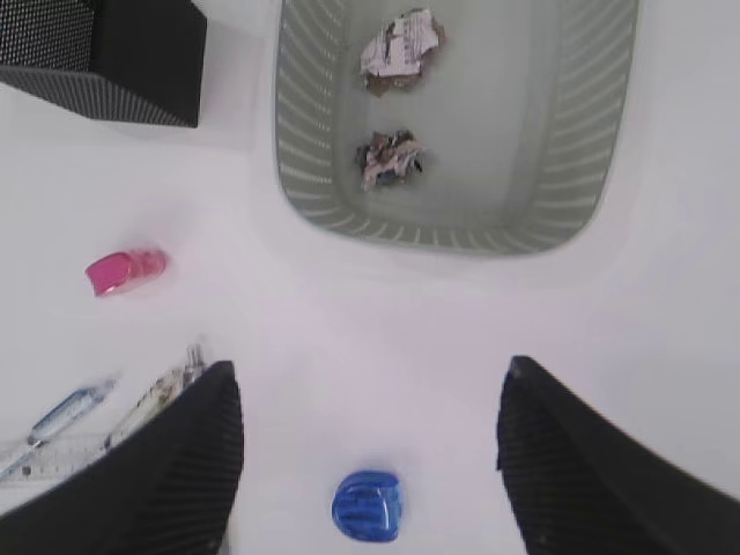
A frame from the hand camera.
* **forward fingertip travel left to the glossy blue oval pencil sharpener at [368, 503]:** 14.1 centimeters
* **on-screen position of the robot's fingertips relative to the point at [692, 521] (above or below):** above
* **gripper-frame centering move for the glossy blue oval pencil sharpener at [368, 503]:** 0.3 centimeters right, then 19.4 centimeters down
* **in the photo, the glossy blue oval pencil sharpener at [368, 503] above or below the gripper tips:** below
